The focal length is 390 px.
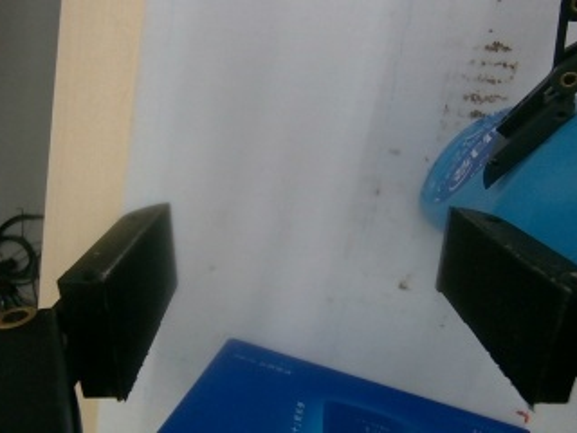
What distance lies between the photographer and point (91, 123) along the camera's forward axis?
1.145 ft

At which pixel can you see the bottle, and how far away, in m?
(538,190), 0.134 m

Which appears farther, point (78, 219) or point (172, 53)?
point (78, 219)

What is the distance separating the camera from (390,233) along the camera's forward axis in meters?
0.302

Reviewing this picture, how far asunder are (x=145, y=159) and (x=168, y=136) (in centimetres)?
3.0

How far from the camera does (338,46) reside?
0.287 metres

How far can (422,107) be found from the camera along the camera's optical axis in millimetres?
284

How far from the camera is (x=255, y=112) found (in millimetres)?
305

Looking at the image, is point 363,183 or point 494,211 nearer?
point 494,211

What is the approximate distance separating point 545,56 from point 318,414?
282mm

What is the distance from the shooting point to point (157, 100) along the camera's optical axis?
31.6 centimetres

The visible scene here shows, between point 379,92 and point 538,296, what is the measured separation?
0.791ft

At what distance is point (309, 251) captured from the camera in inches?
12.38

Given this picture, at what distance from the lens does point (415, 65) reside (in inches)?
11.06

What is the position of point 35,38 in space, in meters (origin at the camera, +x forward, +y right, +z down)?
(1.042, -0.701, -0.492)

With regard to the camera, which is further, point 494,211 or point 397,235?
point 397,235

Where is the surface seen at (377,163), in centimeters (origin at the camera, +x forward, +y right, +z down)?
(29.5, 6.6, -4.0)

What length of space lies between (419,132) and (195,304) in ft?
0.750
